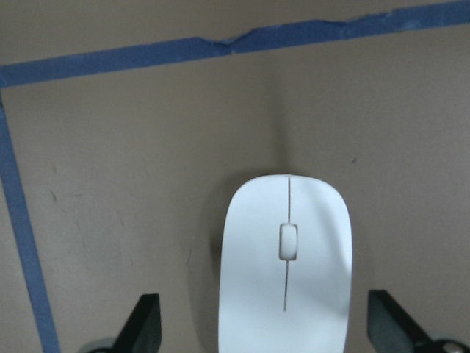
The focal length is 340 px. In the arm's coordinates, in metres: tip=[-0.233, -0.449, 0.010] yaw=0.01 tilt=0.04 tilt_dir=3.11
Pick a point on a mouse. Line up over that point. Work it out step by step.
Mouse: pixel (286, 273)
Where the gripper would land: (261, 299)
Offset right in the image ≈ 0.011 m
Offset up in the image ≈ 0.016 m
Image right, in the arm's axes = (cos(yaw), sin(yaw)) = (cos(0.01), sin(0.01)) = (1.000, 0.010)
Image up, in the arm's axes = (-sin(yaw), cos(yaw)) = (-0.010, 1.000)
Move = offset right * image right + offset up * image up = 0.011 * (1.000, 0.010) + 0.016 * (-0.010, 1.000) = (0.011, 0.016) m
New position = tip + move = (-0.233, -0.449) + (0.011, 0.016) = (-0.222, -0.433) m
Distance to move = sqrt(0.011^2 + 0.016^2) = 0.019 m
Lined up before the move (within 0.02 m)? 0.019 < 0.02, so yes
